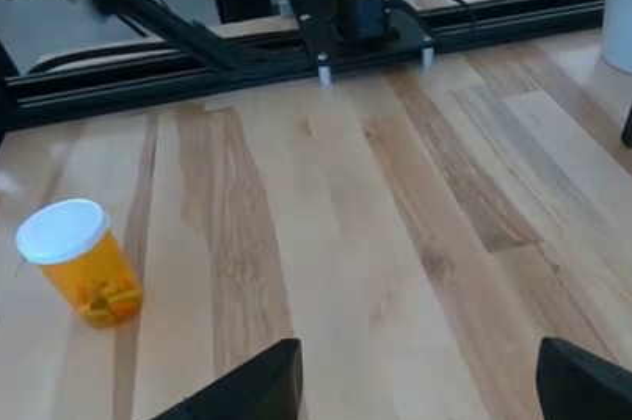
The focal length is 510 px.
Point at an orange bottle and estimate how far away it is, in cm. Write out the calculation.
Pixel: (83, 268)
Endpoints: (40, 210), (137, 310)
Apparent size = √((137 - 40)² + (310 - 210)²) = 139 px
True size ≈ 7.7 cm
Depth = focal length · true size / apparent size = 510 · 7.7 / 139 = 28.3 cm
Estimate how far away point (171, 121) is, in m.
0.472
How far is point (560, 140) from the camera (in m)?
0.413
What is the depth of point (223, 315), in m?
0.307
